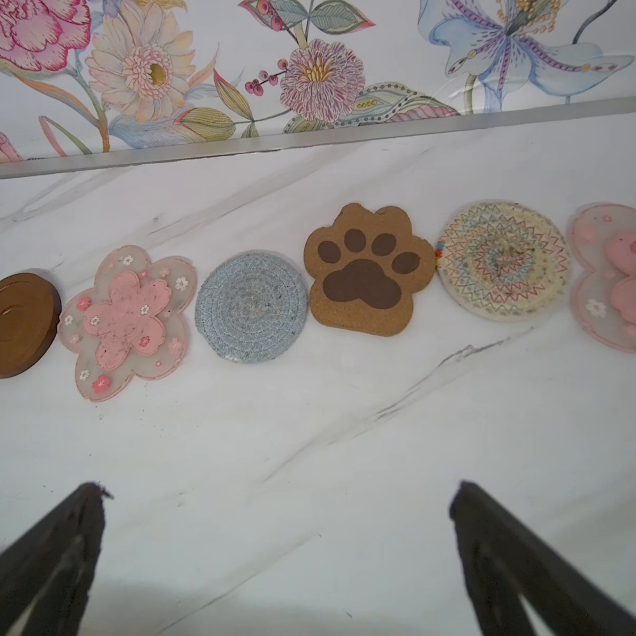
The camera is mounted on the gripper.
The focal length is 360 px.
Along the tool axis, the pink flower @ column 126, row 323 sits beyond the tool tip by 0.253 m.
With respect to the fingers, the pink flower @ column 126, row 323 is located on the left.
